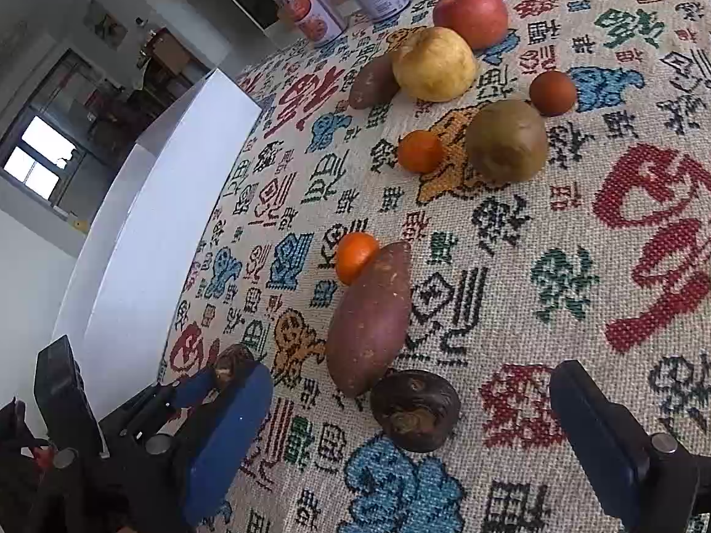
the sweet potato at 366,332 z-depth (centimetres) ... 18.1
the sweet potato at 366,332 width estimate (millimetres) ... 37
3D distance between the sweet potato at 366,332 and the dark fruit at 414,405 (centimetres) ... 4.3
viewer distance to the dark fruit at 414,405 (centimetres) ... 15.9
